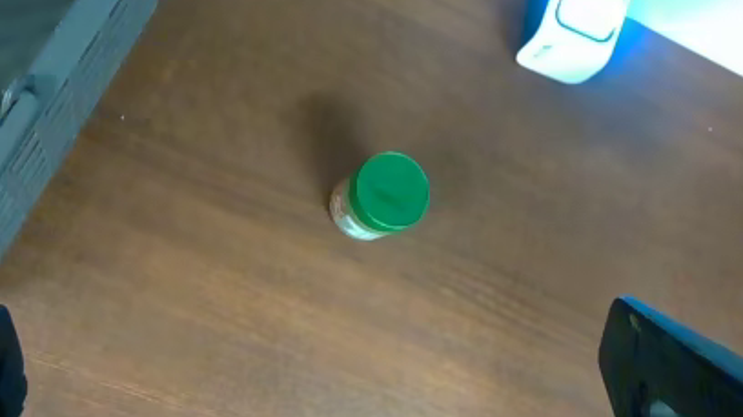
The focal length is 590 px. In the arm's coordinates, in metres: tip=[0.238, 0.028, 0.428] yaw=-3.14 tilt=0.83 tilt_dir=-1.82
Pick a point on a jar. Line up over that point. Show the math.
Jar: pixel (379, 199)
Spot straight below the gripper: (173, 332)
Offset right in the picture ≈ 0.153 m
Offset up in the picture ≈ 0.108 m
Picture right, in the arm's axes = (cos(yaw), sin(yaw)) = (cos(-3.14), sin(-3.14)) = (-1.000, -0.002)
Picture up, in the arm's axes = (-sin(yaw), cos(yaw)) = (0.002, -1.000)
Move = offset right * picture right + offset up * picture up = 0.153 * (-1.000, -0.002) + 0.108 * (0.002, -1.000) = (-0.153, -0.108) m
Target = tip + move = (0.238, 0.028) + (-0.153, -0.108) = (0.085, -0.080) m
Length of the move = sqrt((-0.153)^2 + (-0.108)^2) = 0.187 m
Lined up before the move (within 0.02 m)? 0.187 >= 0.02, so no
